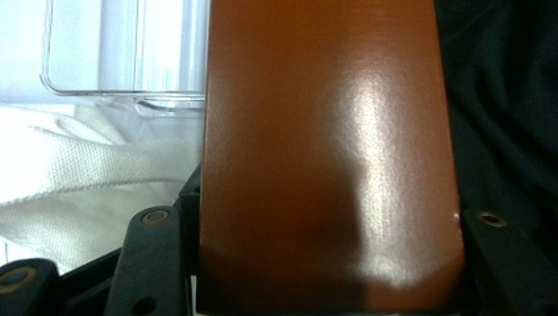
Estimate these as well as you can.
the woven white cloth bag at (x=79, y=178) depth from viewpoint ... 91 mm
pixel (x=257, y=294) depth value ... 68 mm
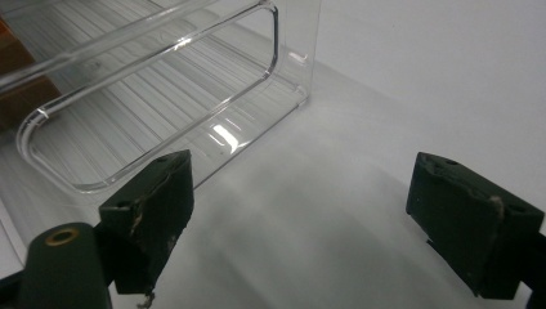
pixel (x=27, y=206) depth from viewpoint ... 128 mm
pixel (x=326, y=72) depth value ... 180 mm
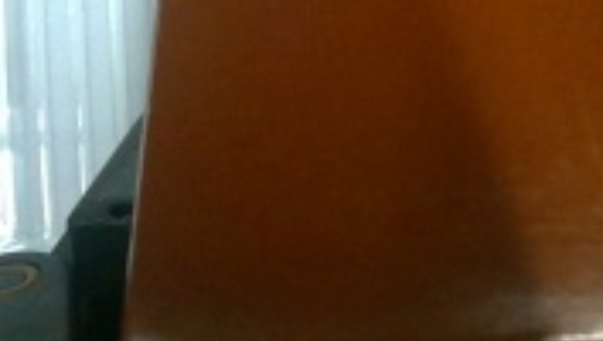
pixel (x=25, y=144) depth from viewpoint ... 197 mm
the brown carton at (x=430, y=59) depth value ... 74 mm
